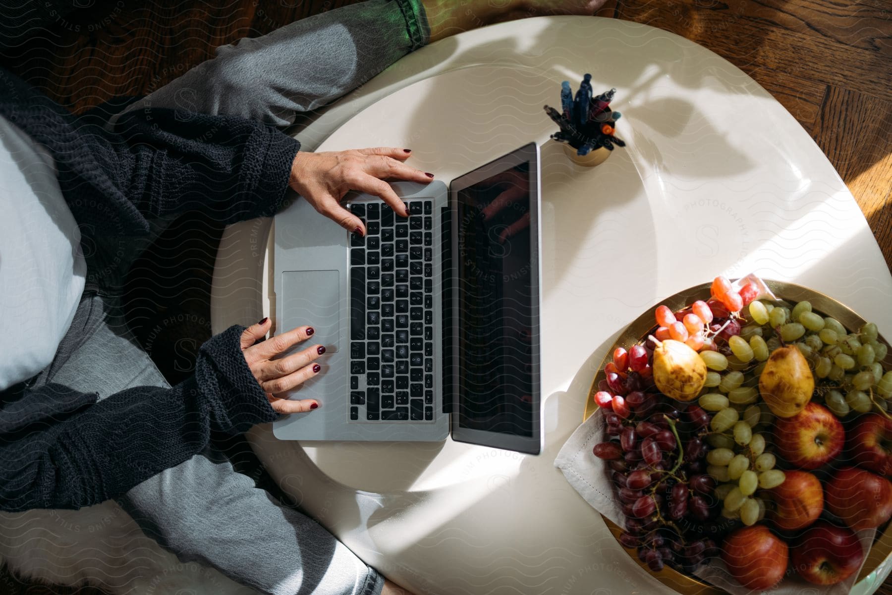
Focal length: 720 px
**How far does the camera sit from the laptop screen?**
Around 80.9 centimetres

**Which is farther out, the laptop keyboard or the pear at column 786, row 382?**
The laptop keyboard

**From where this photo was taken, how far away is the keyboard key at column 358, row 303?**
Around 89.4 centimetres

**distance camera the laptop**
Around 88.5 centimetres

**Length of the straight line joining the keyboard key at column 358, row 303 and the laptop screen at column 499, row 300?**
Around 19.0 centimetres

**What's the z-distance of the spot at column 780, row 204 from the camera?**
Around 88.3 centimetres

